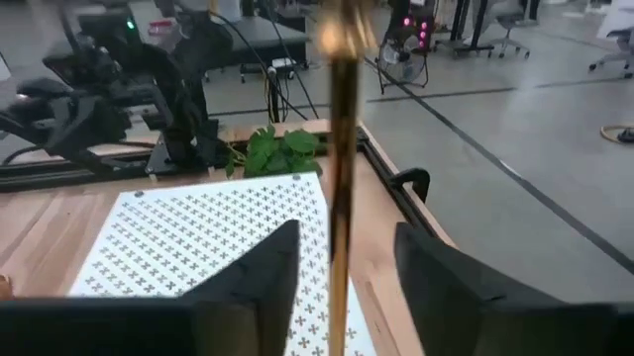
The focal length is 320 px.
Input: is the camera less than 0.37 m away from the spot at column 61, row 175
Output: No.
Input: which of the spot at column 573, row 83 and the spot at column 526, row 245 does the camera see from farther away
Output: The spot at column 573, row 83.
Input: How do the spot at column 573, row 247 and the spot at column 83, row 280 compare, which is closer to the camera?
Output: The spot at column 83, row 280.
Input: Which of these two is further from the camera: the spot at column 365, row 171, the spot at column 304, row 280?
Output: The spot at column 365, row 171.
Input: If I drew a straight line from the spot at column 61, row 175 to the spot at column 573, row 247, how long would it be in m?
Output: ~2.030 m.
Input: Report the point-to-point distance between the spot at column 83, row 280 and the spot at column 526, row 245. Use m.
Output: ~1.832 m.
